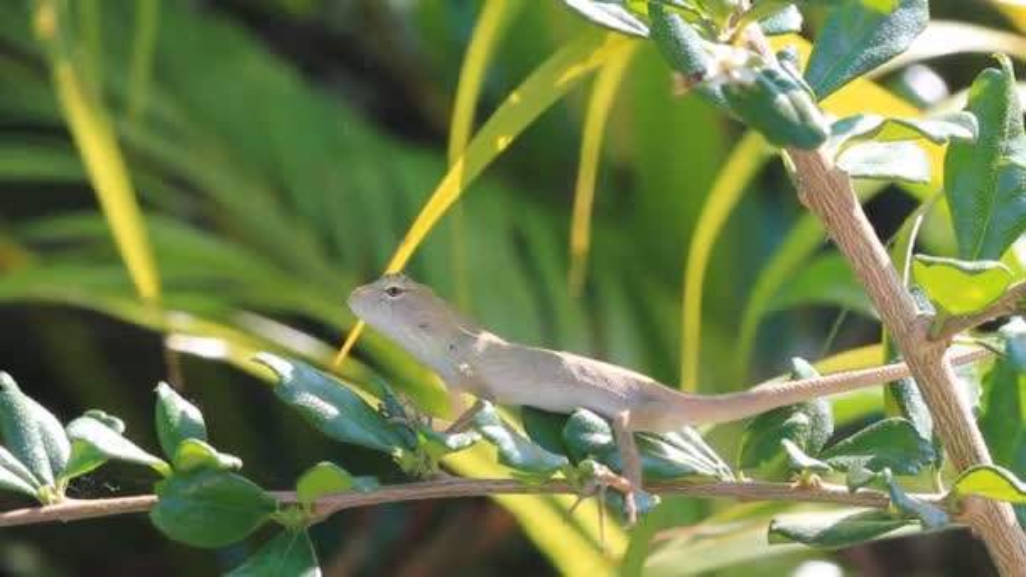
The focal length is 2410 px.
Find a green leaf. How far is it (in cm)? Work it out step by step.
Pixel: (648, 446)
Edges: (564, 432), (729, 471)
Size in pixels = sqrt((729 - 564)^2 + (471 - 432)^2) = 170 px
True size: about 4.2 cm
Distance = focal length * true size / size in pixels = 2410 * 4.2 / 170 = 59.5 cm
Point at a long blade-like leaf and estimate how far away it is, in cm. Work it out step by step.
Pixel: (502, 135)
Edges: (333, 365), (596, 34)
Size in pixels = sqrt((596 - 333)^2 + (365 - 34)^2) = 423 px
True size: about 12.0 cm
Distance = focal length * true size / size in pixels = 2410 * 12.0 / 423 = 68.4 cm
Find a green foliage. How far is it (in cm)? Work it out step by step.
Pixel: (329, 405)
Edges: (257, 356), (399, 446)
Size in pixels = sqrt((399 - 257)^2 + (446 - 356)^2) = 168 px
True size: about 4.0 cm
Distance = focal length * true size / size in pixels = 2410 * 4.0 / 168 = 57.4 cm
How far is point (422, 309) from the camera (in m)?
0.824
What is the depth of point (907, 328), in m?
0.551
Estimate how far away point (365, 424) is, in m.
0.571
